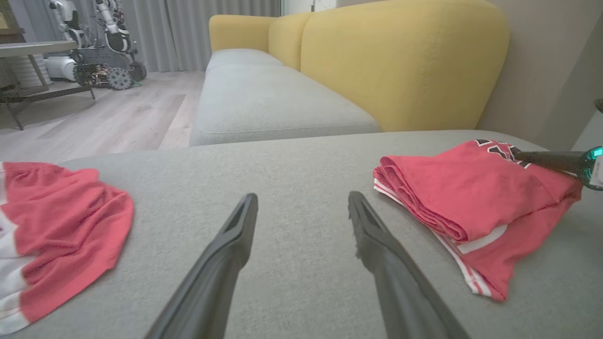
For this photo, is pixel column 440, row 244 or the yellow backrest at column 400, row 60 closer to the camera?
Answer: pixel column 440, row 244
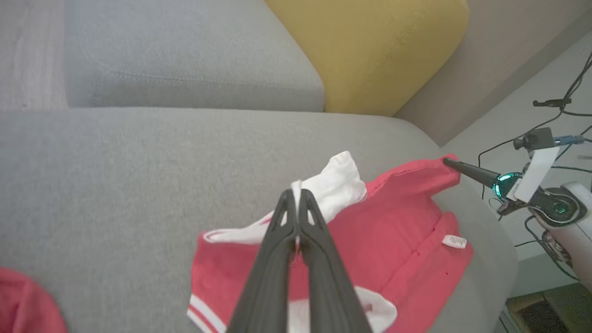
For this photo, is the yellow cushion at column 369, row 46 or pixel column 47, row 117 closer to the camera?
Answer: pixel column 47, row 117
